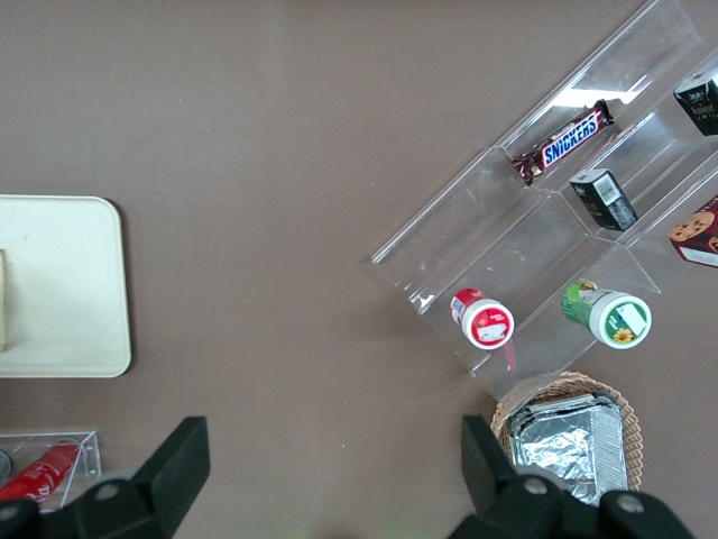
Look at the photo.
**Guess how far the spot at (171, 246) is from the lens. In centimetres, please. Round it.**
About 62 cm

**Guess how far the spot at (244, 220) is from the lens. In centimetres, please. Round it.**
About 61 cm

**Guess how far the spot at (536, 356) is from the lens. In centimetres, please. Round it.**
About 61 cm

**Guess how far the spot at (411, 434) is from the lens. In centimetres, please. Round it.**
About 67 cm

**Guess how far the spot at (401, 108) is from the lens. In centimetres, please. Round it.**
About 59 cm

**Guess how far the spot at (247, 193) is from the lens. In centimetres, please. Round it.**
About 61 cm

